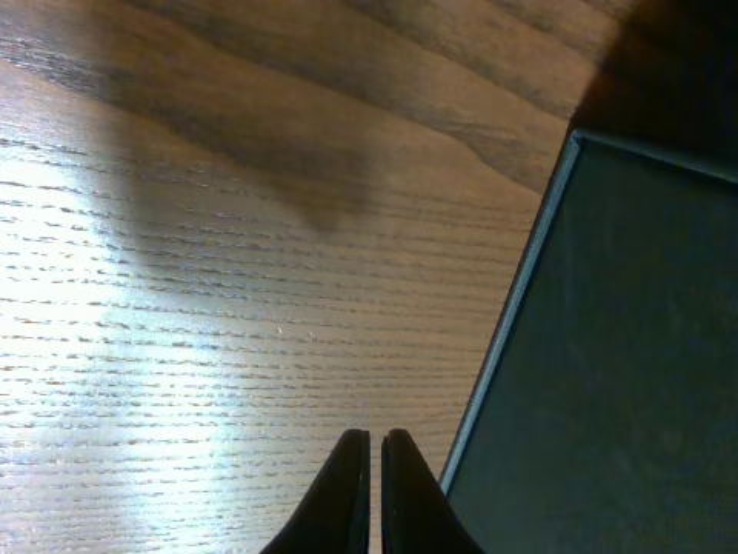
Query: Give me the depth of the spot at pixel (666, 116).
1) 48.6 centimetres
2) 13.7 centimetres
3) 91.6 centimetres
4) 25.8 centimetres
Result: 2
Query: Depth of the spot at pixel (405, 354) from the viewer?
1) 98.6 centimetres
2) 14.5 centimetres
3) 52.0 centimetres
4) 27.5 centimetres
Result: 2
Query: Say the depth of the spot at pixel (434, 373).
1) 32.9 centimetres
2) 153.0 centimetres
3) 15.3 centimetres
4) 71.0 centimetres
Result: 3
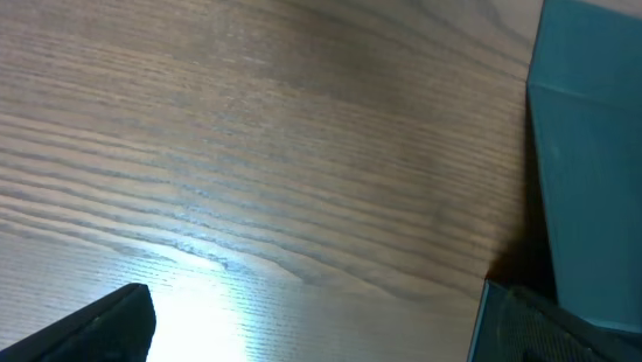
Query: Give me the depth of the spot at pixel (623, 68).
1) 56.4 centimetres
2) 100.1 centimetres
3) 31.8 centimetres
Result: 3
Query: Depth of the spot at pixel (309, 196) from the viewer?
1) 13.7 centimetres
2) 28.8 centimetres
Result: 2
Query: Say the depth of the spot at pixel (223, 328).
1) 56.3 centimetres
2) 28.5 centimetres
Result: 2
